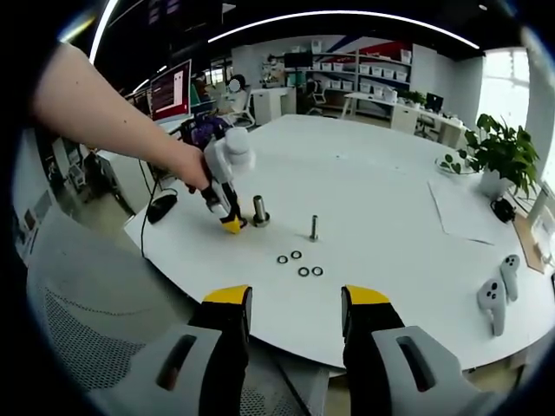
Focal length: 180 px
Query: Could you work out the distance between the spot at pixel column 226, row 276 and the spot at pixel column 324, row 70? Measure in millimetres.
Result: 5907mm.
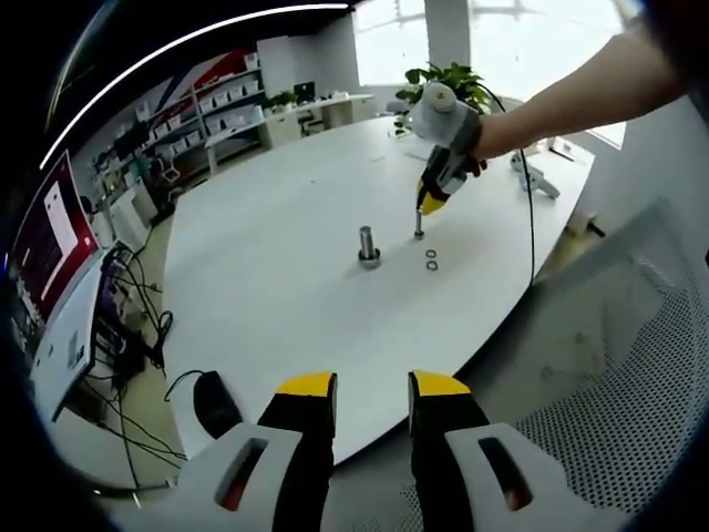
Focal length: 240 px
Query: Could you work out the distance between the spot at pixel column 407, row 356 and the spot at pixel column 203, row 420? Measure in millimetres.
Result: 285mm.
